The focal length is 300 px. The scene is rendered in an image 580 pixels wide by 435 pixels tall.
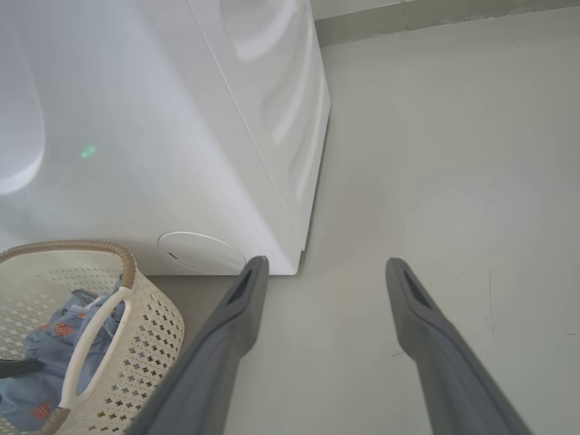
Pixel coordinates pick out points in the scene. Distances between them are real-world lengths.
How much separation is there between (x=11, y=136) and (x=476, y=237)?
517 mm

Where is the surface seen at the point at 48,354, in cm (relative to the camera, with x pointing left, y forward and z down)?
(28.5, 36.9, 16.2)

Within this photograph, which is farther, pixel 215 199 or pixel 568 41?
pixel 568 41

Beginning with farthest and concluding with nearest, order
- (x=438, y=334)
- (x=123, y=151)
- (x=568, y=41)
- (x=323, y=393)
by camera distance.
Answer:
(x=568, y=41) > (x=323, y=393) > (x=123, y=151) > (x=438, y=334)

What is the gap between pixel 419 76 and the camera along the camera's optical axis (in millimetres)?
632

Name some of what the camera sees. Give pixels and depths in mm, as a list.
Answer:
- washer (173,120): 221 mm

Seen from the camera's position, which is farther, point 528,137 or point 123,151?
point 528,137

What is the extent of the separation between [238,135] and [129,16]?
4.48 inches

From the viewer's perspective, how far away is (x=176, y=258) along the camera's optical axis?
1.334 ft

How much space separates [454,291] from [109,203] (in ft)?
1.28

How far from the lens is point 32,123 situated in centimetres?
27.1

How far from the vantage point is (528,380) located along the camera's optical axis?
0.26 m

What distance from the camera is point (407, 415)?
278 millimetres

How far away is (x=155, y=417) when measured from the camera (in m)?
0.06

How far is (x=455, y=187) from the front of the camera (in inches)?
16.63

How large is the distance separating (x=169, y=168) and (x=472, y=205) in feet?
1.25

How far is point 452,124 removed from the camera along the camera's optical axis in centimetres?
50.8

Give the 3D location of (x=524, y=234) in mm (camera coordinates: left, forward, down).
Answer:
(-293, 346, 21)
